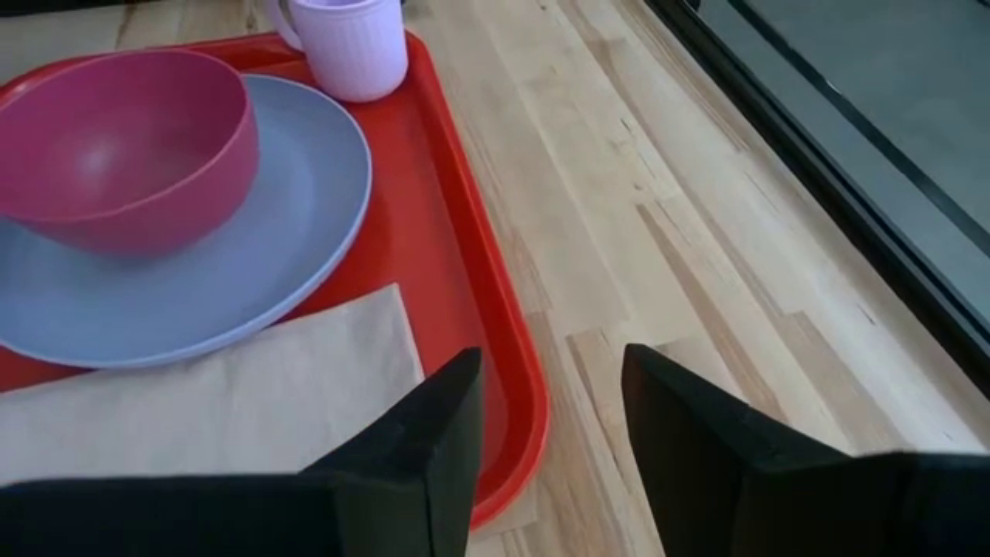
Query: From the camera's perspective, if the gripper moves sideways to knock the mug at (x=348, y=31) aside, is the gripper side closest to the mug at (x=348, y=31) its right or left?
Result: left
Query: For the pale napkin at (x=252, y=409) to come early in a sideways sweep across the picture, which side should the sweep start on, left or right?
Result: left
